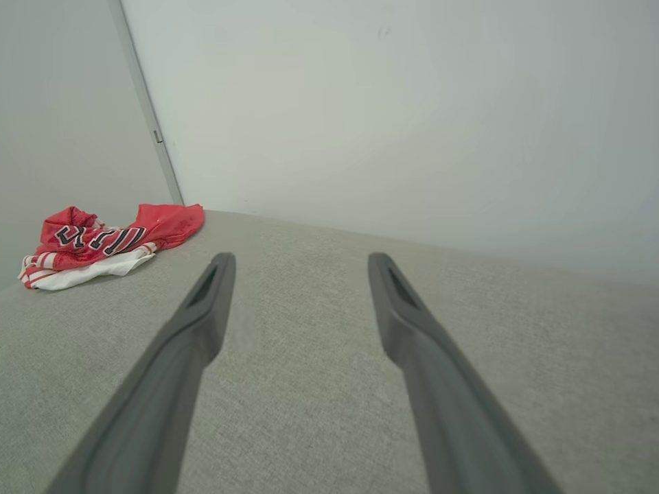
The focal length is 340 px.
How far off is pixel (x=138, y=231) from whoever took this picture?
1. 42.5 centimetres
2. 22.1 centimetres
1

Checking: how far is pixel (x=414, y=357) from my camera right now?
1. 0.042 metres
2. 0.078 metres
2

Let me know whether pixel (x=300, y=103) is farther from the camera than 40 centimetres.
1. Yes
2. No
1

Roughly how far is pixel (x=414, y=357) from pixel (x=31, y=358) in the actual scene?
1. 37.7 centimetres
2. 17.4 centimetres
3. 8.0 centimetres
1

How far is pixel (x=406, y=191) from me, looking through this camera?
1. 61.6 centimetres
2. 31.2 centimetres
1

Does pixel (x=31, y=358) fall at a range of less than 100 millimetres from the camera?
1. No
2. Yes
1

